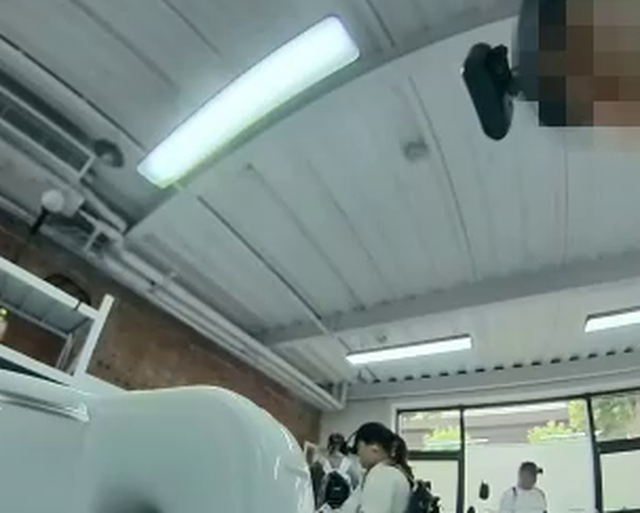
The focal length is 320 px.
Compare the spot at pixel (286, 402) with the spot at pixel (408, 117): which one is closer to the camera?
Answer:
the spot at pixel (408, 117)
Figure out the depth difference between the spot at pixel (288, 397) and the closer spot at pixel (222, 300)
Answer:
61 cm
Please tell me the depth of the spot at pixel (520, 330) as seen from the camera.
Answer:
308 cm
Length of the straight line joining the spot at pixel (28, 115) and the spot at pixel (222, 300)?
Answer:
230 cm
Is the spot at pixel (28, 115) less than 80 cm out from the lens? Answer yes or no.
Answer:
no
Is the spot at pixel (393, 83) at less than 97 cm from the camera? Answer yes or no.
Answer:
no
